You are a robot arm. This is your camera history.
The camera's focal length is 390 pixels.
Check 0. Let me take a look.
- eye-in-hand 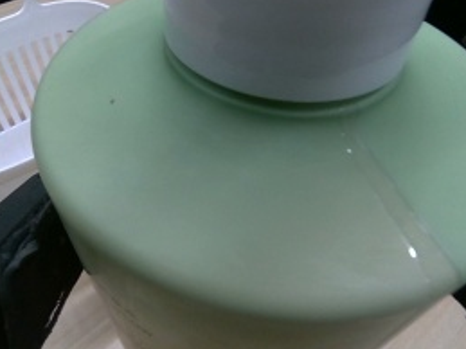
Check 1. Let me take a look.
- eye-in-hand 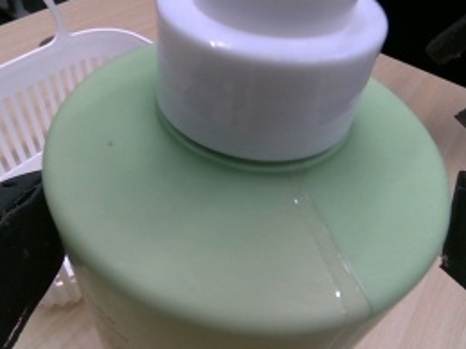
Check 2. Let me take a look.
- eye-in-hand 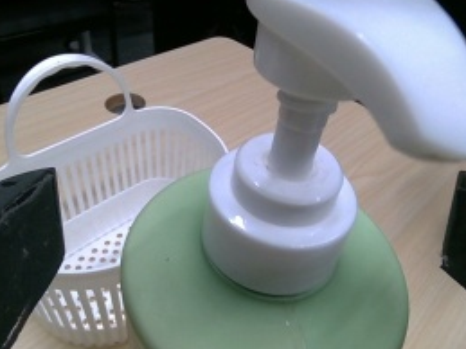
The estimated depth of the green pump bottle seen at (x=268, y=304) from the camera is 98 millimeters.
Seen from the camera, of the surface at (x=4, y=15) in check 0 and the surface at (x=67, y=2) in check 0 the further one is the surface at (x=4, y=15) in check 0.
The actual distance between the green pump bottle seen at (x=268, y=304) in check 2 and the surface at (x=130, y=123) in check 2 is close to 224 millimeters.
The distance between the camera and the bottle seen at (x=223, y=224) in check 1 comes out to 63 millimeters.
